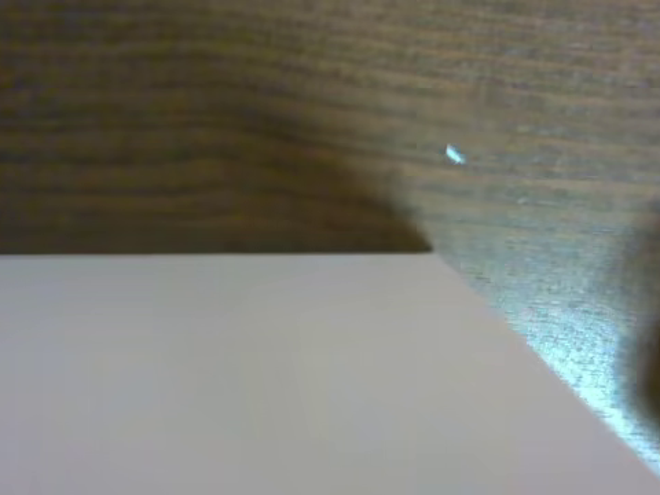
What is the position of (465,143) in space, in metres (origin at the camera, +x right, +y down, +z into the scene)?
(0.035, -0.027, 0.114)

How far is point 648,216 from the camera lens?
0.395ft

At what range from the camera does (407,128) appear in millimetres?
113

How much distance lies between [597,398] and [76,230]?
157 mm

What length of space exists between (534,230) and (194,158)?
92 mm

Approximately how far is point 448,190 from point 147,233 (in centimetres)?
8.0

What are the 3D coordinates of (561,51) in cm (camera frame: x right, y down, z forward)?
(5.7, -4.8, 11.0)

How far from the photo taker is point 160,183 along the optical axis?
0.377 ft

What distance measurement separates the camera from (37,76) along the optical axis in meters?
0.11

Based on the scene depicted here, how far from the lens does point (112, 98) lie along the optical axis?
11.0 centimetres

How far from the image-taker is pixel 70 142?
11.2cm

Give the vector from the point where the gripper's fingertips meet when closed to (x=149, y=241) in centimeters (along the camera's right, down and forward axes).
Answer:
(-4.7, -3.6, 2.4)

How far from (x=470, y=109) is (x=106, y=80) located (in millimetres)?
91

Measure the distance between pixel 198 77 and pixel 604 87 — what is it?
3.99 inches

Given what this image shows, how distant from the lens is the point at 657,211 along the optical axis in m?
0.12

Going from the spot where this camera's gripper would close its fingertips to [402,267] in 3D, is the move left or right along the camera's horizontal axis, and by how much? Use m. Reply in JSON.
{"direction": "right", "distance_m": 0.018}

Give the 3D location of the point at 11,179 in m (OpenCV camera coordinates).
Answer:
(-0.083, -0.018, 0.114)

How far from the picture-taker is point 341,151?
4.50 inches

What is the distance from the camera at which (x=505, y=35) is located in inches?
4.27

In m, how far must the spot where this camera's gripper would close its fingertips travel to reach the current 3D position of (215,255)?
0.05

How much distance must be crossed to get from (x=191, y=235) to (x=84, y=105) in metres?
0.04
